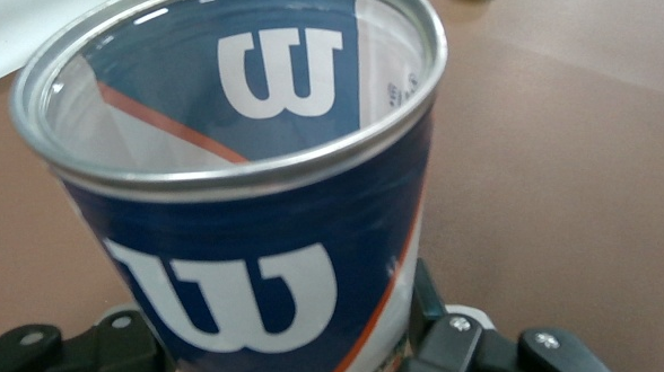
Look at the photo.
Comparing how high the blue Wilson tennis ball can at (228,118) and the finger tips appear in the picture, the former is higher.
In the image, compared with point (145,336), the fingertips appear higher.
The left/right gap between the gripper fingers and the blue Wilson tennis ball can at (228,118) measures 0.02m left.
